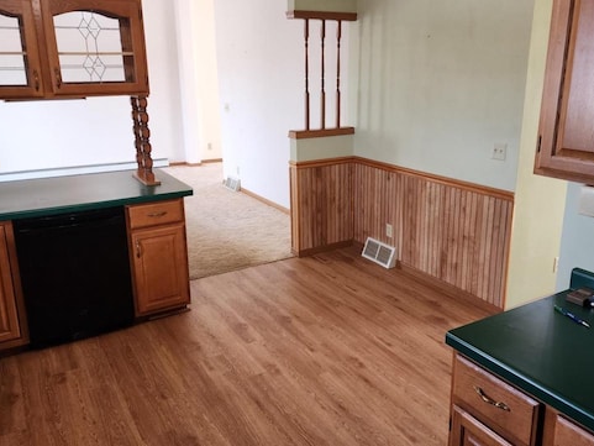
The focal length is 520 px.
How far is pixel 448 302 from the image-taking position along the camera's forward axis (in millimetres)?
3811

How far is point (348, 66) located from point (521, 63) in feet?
6.00

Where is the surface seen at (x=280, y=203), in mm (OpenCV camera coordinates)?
(-186, -232, 6179)

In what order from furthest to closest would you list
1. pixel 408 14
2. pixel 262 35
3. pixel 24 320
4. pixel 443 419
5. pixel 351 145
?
1. pixel 262 35
2. pixel 351 145
3. pixel 408 14
4. pixel 24 320
5. pixel 443 419

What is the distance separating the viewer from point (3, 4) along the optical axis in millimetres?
2883

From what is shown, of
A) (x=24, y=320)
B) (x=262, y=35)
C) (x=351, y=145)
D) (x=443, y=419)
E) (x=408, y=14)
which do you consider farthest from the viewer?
(x=262, y=35)

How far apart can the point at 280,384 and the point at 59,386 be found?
3.92ft

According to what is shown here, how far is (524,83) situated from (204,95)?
649cm

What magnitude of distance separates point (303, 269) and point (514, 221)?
5.99 feet

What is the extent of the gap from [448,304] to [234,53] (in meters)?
4.47

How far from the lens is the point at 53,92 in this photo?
3.12m

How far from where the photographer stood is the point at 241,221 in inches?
230

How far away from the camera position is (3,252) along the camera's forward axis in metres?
3.00

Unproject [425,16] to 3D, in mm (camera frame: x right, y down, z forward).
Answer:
(934, -1498, 3779)

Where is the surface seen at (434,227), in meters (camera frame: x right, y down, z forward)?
(1.06, 0.04, 4.03)

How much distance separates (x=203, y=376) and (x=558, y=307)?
6.43ft

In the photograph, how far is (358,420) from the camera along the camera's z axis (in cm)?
254

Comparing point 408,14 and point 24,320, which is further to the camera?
point 408,14

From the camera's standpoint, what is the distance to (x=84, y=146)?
26.9ft

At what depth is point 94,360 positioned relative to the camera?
10.3 feet

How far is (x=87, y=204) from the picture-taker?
3.14 m

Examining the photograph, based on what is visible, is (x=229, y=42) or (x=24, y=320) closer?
(x=24, y=320)

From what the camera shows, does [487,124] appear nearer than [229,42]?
Yes
